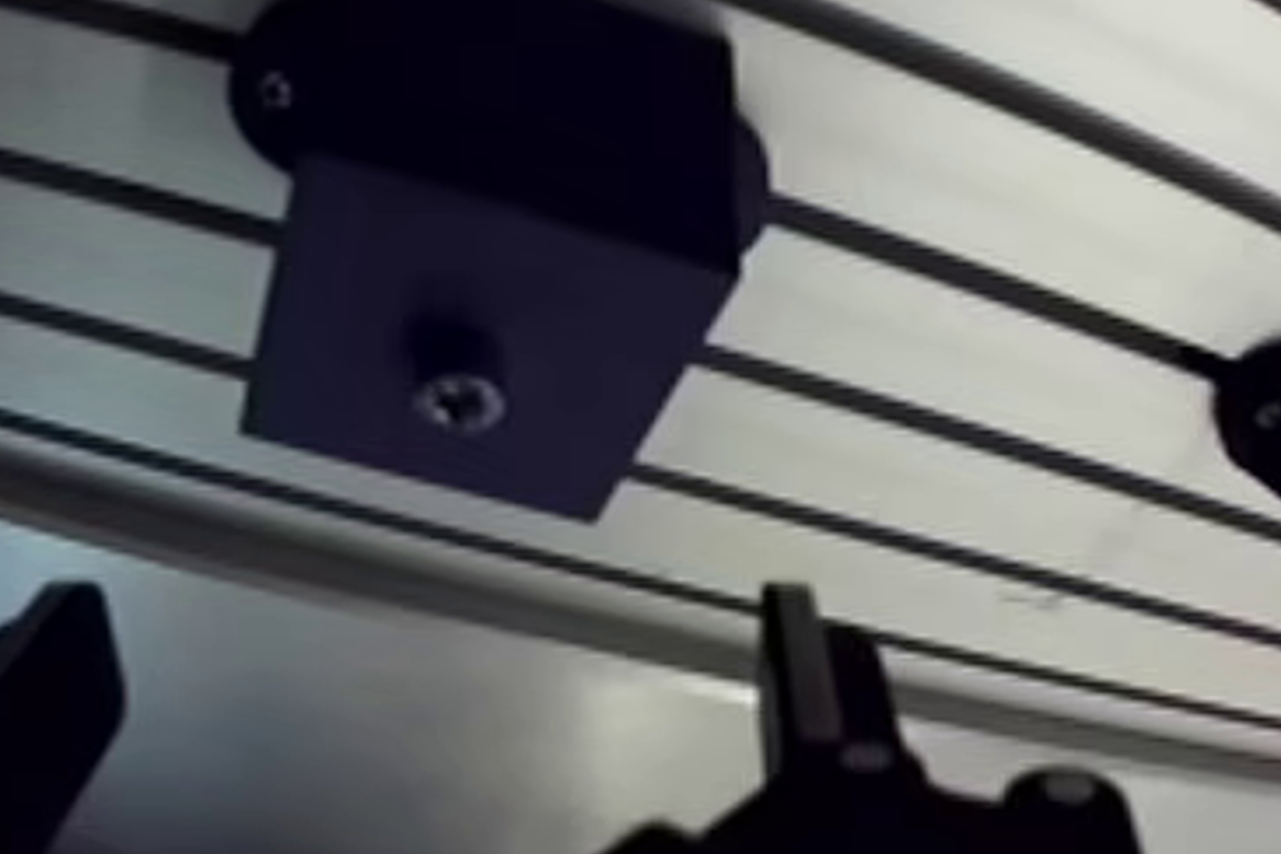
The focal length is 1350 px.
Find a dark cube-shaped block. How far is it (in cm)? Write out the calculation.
Pixel: (505, 253)
Opposite edges: (295, 179), (727, 297)
Size in the image = sqrt((727 - 295)^2 + (297 - 179)^2) = 448 px
Actual size: about 7.3 cm
Distance from the camera = focal length * actual size / size in the image = 1350 * 7.3 / 448 = 22.0 cm
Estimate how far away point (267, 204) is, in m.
0.30
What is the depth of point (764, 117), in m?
0.28
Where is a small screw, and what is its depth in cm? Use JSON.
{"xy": [456, 397], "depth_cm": 23.6}
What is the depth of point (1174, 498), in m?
0.38
